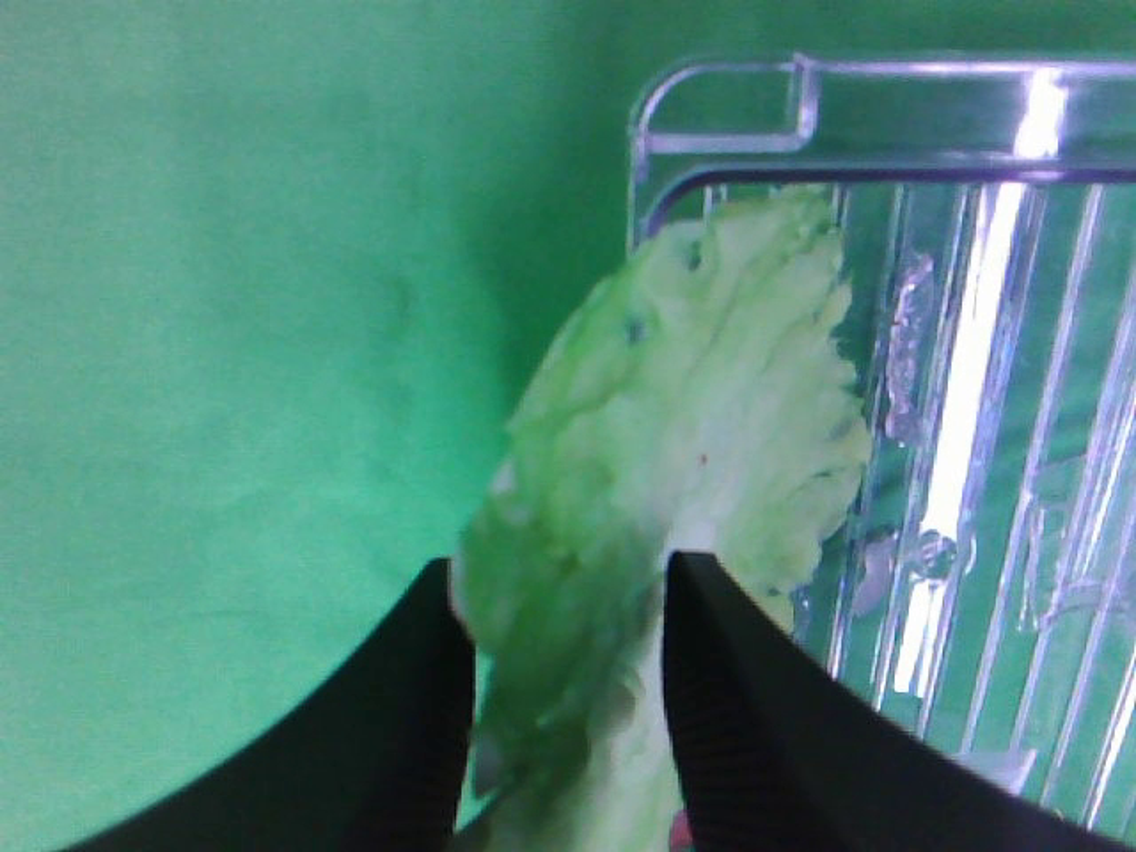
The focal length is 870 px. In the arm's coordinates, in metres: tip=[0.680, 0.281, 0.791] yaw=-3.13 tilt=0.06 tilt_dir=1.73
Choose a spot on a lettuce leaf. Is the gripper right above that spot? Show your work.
Lettuce leaf: at (693, 444)
Spot straight below the gripper: (564, 617)
Offset right in the image ≈ 0.017 m
Offset up in the image ≈ 0.022 m
Image right, in the arm's axes = (cos(yaw), sin(yaw)) = (cos(-3.13), sin(-3.13)) = (-1.000, -0.012)
Image up, in the arm's axes = (-sin(yaw), cos(yaw)) = (0.012, -1.000)
Move = offset right × image right + offset up × image up = 0.017 × (-1.000, -0.012) + 0.022 × (0.012, -1.000) = (-0.017, -0.022) m
Goal = tip + move = (0.680, 0.281) + (-0.017, -0.022) = (0.663, 0.259) m
Length of the move = √((-0.017)² + (-0.022)²) = 0.028 m
Lined up (within 0.02 m)? 0.028 ≥ 0.02, so no
